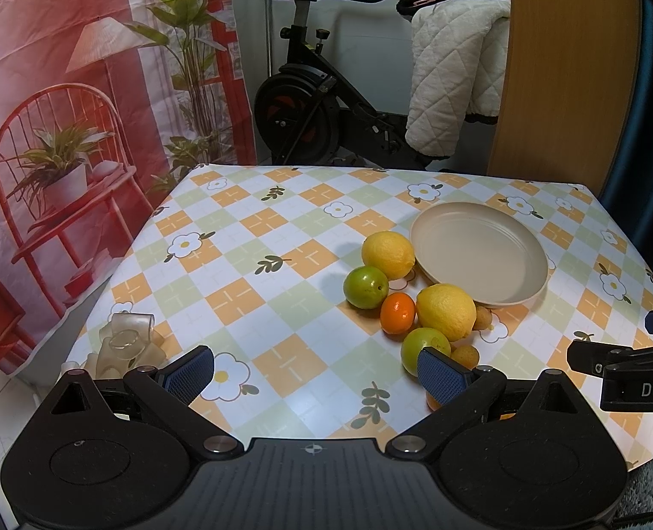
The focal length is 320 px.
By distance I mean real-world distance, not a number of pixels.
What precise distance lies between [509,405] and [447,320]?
0.211m

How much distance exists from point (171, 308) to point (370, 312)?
9.40 inches

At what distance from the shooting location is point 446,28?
64.5 cm

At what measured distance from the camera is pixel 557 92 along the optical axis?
48.3cm

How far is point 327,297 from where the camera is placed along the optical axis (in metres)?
0.363

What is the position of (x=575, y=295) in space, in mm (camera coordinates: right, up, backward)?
(340, -38, -338)

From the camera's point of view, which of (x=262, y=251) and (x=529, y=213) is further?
(x=529, y=213)

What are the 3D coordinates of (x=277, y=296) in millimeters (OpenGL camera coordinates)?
(-56, -36, -369)

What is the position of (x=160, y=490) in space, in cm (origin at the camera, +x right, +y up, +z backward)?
(-2.9, -4.0, -4.1)

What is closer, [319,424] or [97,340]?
[319,424]

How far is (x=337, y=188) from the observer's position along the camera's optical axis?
0.530 metres

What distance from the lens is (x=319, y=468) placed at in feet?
0.172

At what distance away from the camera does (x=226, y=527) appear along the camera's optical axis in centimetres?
3.6

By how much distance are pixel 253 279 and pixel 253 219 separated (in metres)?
0.127

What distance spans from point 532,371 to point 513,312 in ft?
0.262

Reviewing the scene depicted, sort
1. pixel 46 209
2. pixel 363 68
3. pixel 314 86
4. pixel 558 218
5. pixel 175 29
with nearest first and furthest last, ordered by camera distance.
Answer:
pixel 558 218
pixel 46 209
pixel 175 29
pixel 314 86
pixel 363 68

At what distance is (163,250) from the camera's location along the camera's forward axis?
1.427ft

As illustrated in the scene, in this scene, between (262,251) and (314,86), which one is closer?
(262,251)

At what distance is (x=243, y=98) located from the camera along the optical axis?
103.6cm

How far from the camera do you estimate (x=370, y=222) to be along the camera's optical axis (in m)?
0.459

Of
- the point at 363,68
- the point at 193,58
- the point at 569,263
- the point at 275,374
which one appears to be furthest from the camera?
the point at 363,68

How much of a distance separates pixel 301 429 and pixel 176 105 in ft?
3.187

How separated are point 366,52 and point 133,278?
1.350 meters
